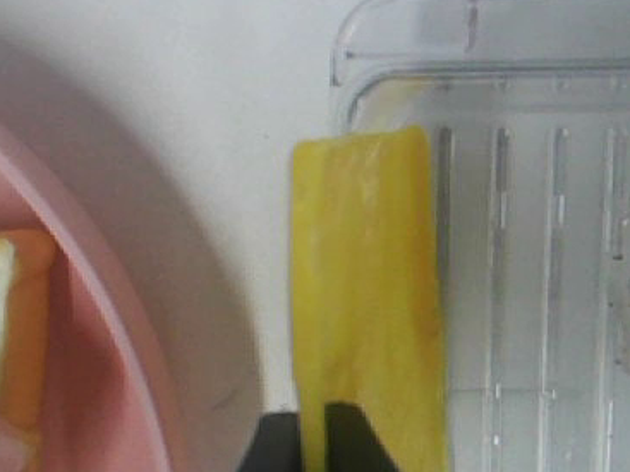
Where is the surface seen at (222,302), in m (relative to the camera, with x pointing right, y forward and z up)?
(-0.020, 0.188, -0.015)

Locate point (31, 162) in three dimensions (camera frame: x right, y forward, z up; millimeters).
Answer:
(-58, 175, 15)

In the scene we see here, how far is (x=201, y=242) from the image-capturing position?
0.187 m

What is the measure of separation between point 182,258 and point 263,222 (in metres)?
0.020

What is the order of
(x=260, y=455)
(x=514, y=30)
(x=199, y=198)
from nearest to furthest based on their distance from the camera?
(x=260, y=455) < (x=514, y=30) < (x=199, y=198)

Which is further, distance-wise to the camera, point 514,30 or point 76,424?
point 76,424

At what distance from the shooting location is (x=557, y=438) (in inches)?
6.99

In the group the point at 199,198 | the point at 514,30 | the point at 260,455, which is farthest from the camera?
the point at 199,198

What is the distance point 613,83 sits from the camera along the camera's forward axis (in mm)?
162

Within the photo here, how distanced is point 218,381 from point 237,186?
44 mm

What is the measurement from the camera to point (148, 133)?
0.608 ft

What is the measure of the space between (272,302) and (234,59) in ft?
0.172

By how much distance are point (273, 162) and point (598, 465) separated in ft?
0.299

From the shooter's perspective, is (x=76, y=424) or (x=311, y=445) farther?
(x=76, y=424)

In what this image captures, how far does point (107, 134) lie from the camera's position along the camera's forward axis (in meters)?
0.187

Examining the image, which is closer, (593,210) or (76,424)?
(593,210)

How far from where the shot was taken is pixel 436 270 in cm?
17.7

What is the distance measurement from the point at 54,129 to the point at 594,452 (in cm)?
13.3

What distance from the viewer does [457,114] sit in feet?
0.564

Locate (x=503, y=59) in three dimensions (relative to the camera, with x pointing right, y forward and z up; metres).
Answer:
(0.036, 0.167, 0.034)

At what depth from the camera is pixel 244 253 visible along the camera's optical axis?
18.6 centimetres

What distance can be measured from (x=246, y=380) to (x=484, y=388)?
0.052 m

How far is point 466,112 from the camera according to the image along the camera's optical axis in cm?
17.1
